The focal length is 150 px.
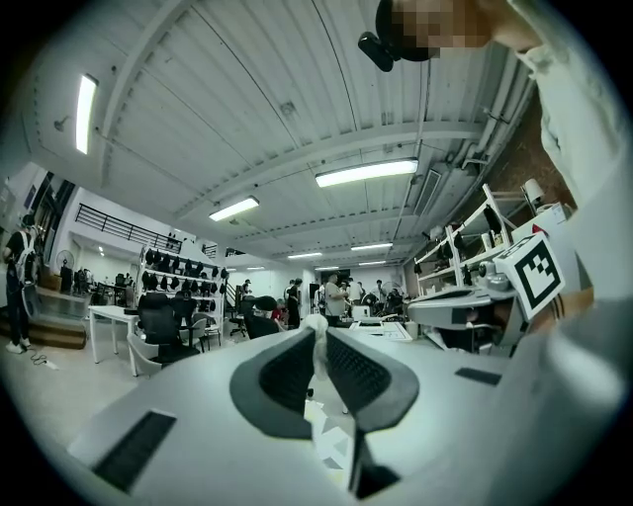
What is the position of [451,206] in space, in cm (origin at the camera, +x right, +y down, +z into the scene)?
(240.0, -86.1, 204.0)

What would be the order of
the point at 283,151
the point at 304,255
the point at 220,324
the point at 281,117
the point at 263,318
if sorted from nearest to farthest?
1. the point at 263,318
2. the point at 281,117
3. the point at 283,151
4. the point at 220,324
5. the point at 304,255

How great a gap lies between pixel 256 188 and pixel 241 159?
24.66 inches

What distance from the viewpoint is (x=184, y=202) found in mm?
2372

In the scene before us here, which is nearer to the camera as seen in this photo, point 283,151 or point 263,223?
point 283,151

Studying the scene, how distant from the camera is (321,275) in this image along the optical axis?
4.58 metres

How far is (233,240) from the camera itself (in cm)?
425.3

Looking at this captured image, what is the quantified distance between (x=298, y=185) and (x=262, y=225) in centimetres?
178.3

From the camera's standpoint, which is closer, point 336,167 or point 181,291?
point 336,167

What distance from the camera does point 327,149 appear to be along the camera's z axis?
1.44 metres

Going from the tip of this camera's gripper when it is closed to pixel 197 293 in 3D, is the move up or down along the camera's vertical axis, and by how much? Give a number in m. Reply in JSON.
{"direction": "down", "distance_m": 0.811}

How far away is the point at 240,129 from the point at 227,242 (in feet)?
11.56

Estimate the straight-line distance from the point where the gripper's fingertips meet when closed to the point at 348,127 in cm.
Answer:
192.8

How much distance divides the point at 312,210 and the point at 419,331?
12.214 ft

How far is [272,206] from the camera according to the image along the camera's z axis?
9.285ft

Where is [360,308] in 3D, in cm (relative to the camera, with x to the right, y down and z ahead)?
(86.0, 106.4, 273.8)

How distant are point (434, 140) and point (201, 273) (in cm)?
484.9

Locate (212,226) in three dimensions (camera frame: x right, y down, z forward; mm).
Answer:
(-2833, -752, 3542)

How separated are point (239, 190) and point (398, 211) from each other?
122.40 inches

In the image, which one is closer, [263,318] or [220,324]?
[263,318]

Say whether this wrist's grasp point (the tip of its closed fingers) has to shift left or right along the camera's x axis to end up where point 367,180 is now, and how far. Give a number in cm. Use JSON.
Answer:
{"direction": "right", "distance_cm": 80.0}

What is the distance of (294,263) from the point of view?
445.8 centimetres

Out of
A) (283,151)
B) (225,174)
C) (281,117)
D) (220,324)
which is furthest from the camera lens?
(220,324)

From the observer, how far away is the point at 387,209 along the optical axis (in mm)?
2919

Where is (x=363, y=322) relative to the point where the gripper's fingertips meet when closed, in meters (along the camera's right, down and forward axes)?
(0.460, 0.627, 1.255)

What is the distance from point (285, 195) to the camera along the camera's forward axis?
2.52m

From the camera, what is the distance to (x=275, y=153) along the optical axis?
1.66m
